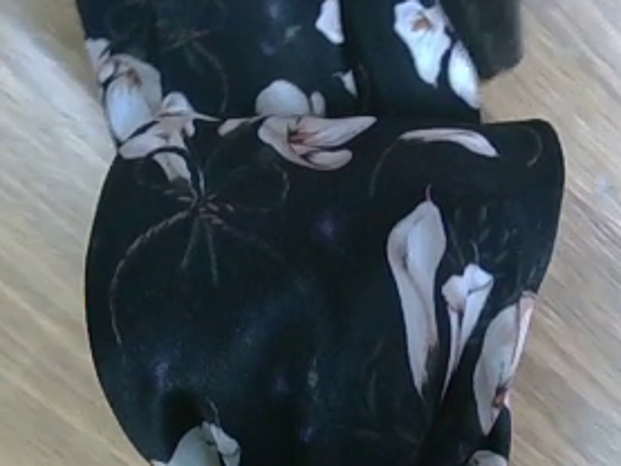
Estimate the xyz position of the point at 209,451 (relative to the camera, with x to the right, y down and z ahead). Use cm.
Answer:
(-1.1, 2.4, 9.4)

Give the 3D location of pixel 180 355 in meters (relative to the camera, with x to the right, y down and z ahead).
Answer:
(-0.013, 0.013, 0.091)

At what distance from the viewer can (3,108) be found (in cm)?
17.6

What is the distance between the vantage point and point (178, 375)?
91mm

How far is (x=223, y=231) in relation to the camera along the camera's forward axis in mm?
95

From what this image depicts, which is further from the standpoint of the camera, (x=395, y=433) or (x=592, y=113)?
(x=592, y=113)

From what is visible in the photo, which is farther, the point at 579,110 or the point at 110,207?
the point at 579,110

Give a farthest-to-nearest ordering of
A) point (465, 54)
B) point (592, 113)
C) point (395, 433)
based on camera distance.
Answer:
point (592, 113) → point (465, 54) → point (395, 433)

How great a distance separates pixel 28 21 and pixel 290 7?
64 mm

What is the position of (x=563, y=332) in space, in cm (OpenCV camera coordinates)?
(4.8, 1.9, 16.3)

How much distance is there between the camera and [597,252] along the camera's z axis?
159 millimetres

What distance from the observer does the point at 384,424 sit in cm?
9.1

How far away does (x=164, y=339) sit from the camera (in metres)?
0.092

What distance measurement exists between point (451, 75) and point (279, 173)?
0.042 m

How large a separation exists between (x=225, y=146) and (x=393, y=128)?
1.9 centimetres

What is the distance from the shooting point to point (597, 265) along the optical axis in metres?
0.160

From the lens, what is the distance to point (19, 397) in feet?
0.612

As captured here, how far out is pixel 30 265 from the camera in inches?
7.13

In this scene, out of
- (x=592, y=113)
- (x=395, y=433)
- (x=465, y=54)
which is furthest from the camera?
(x=592, y=113)

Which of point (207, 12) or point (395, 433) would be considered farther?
point (207, 12)

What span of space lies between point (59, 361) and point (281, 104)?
81 millimetres

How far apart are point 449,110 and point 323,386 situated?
0.057 metres

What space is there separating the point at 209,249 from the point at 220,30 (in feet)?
0.182
